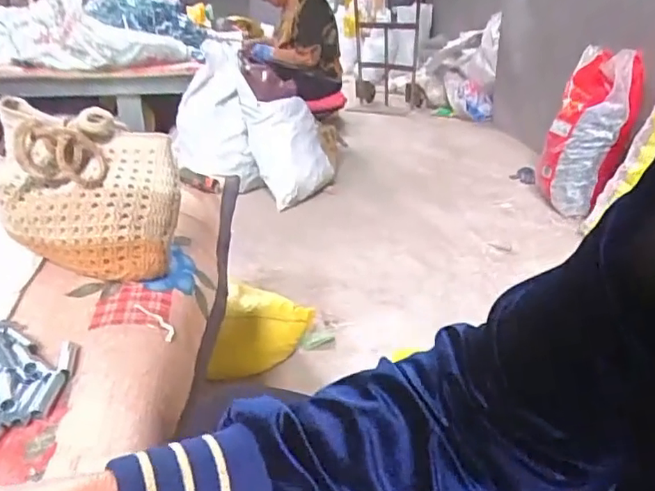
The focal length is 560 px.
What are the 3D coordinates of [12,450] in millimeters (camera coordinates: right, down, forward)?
(-218, 143, 403)

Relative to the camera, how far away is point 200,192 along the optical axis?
912 mm

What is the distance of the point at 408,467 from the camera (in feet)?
0.961

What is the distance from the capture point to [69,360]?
1.593 ft

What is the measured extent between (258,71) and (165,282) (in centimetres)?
179.6

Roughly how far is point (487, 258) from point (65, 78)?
177.5 cm

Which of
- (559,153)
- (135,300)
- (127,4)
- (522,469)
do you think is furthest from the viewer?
(127,4)

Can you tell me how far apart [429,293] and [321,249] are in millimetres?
420

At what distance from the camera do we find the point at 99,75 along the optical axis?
2.309 m

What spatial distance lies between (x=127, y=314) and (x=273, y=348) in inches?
30.08

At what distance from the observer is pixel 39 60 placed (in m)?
2.262

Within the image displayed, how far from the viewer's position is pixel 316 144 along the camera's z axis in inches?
100.05

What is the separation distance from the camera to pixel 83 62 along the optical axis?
222.4cm

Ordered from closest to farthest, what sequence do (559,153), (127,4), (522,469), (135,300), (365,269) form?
1. (522,469)
2. (135,300)
3. (365,269)
4. (559,153)
5. (127,4)

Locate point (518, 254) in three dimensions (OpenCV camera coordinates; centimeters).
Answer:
(68.9, 3.2, 198.1)

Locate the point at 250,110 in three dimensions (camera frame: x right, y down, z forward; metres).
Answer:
(-0.303, -0.531, 2.229)

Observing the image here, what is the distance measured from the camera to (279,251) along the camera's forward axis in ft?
6.256

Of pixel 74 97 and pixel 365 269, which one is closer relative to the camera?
pixel 365 269

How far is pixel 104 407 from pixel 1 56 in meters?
2.587

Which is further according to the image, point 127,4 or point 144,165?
point 127,4

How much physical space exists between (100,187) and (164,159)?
0.072 meters

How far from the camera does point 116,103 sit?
2489 mm
